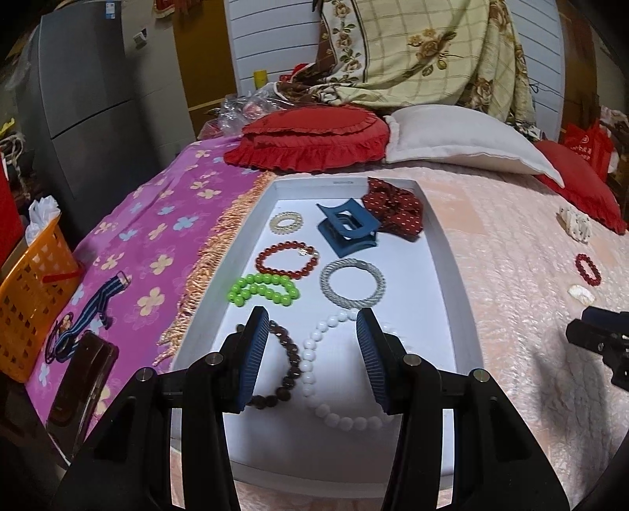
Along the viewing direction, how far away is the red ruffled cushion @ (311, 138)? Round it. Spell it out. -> Forty-one centimetres
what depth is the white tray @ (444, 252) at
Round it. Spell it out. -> Twenty-one centimetres
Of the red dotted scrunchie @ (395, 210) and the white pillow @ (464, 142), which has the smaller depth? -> The red dotted scrunchie
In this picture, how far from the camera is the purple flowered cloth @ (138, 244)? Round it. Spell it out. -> Thirty-three centimetres
